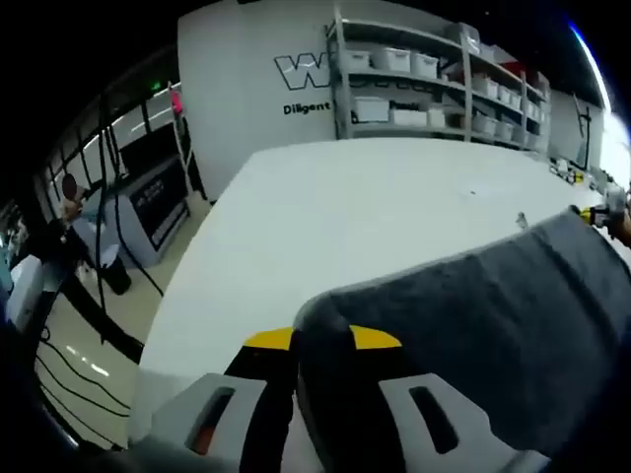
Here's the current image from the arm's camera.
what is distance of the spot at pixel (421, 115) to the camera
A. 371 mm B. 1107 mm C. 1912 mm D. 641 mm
C. 1912 mm
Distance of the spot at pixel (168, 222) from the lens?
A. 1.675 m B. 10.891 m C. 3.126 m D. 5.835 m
A. 1.675 m
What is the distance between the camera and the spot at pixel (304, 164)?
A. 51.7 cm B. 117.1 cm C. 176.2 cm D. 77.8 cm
A. 51.7 cm
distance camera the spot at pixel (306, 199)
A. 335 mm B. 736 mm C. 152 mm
A. 335 mm
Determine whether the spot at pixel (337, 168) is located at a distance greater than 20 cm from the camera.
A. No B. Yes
B. Yes
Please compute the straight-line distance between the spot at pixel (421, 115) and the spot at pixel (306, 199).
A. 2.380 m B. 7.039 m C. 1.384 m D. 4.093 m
A. 2.380 m
